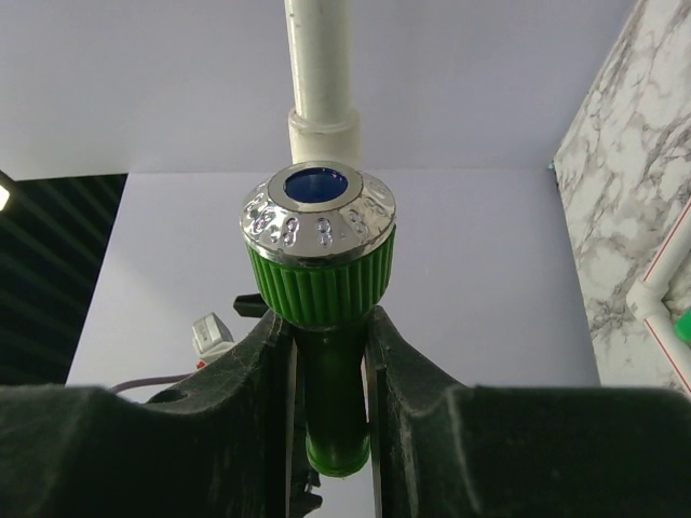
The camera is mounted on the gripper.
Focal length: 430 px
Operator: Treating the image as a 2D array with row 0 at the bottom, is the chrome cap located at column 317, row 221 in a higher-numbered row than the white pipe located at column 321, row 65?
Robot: no
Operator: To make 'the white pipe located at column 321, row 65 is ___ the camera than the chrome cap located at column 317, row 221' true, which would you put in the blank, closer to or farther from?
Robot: farther from
